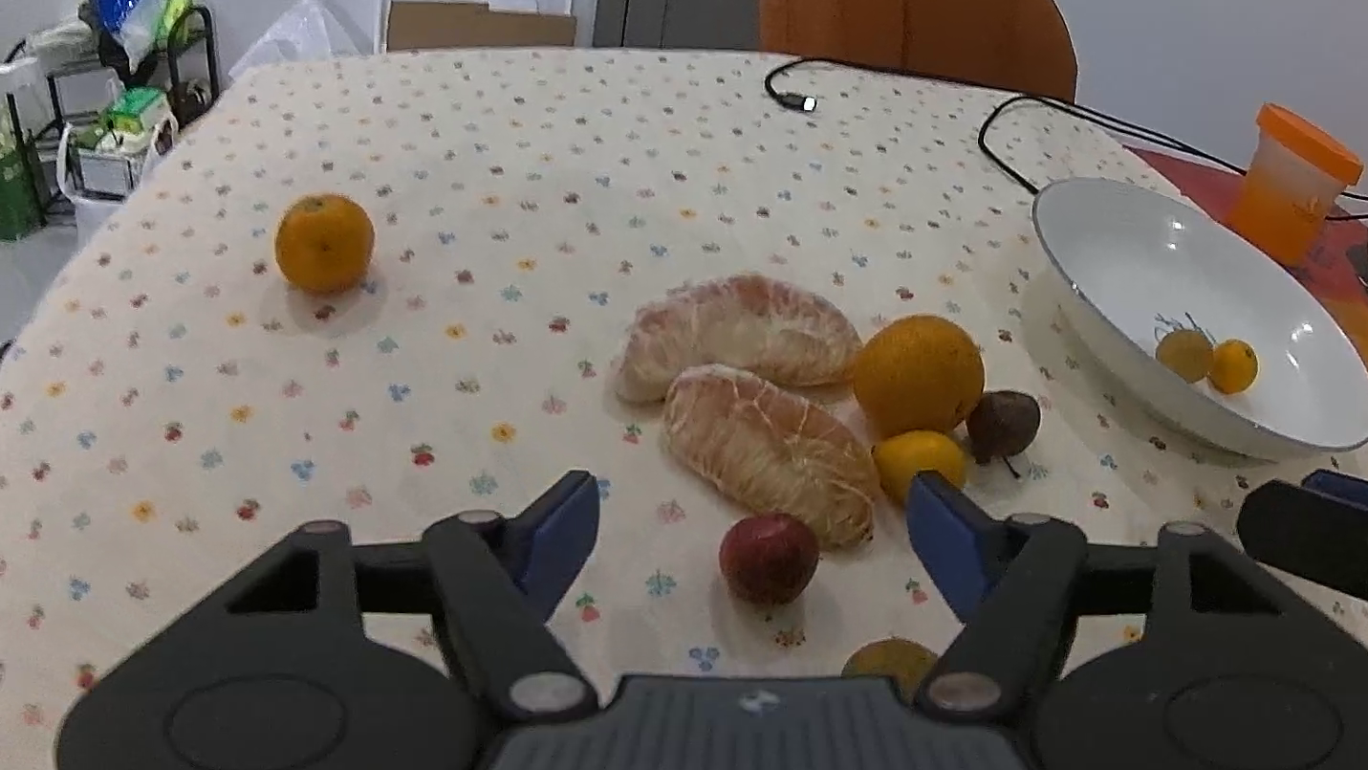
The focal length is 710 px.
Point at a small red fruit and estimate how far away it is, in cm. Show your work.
Pixel: (769, 557)
Endpoints: (721, 570), (819, 550)
Size in pixels = sqrt((819 - 721)^2 + (570 - 550)^2) = 100 px
Real size ≈ 2.5 cm
Distance from the camera = focal length * real size / size in pixels = 710 * 2.5 / 100 = 17.8 cm
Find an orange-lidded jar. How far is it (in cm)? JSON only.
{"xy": [1292, 184], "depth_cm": 42.8}
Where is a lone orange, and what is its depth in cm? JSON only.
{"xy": [324, 241], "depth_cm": 21.7}
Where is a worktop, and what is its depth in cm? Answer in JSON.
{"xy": [535, 174], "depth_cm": 32.2}
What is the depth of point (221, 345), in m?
0.20
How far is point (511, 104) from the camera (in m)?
0.39
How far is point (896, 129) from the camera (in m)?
0.46
